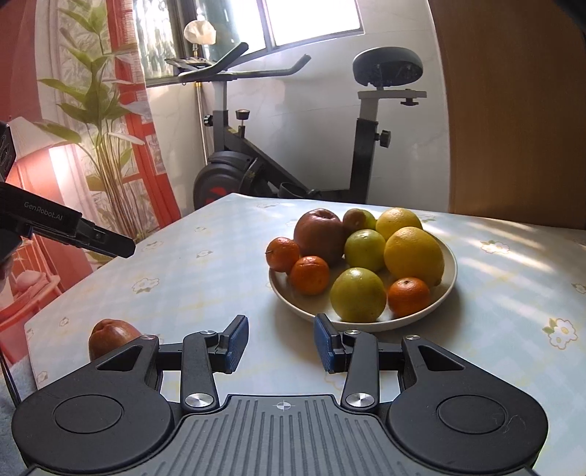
**Question:** closer one? point (286, 328) / point (77, 92)
Tell me briefly.
**Answer:** Should be point (286, 328).

**Question:** Is the red apple seen at (318, 234) in excess of 120 millimetres from the lens? Write 1 for yes and 0 for no.
**Answer:** 1

**Question:** For this image, determine the depth of the potted plant seen at (102, 121). Tell me briefly.
**Answer:** Close to 628 millimetres.

**Question:** Is the gap between the camera and the cream plate seen at (447, 271) smaller than 430 millimetres? Write 1 for yes and 0 for no.
**Answer:** 1

**Question:** the depth at point (193, 209)? Tell me briefly.
**Answer:** It's roughly 1362 millimetres from the lens.

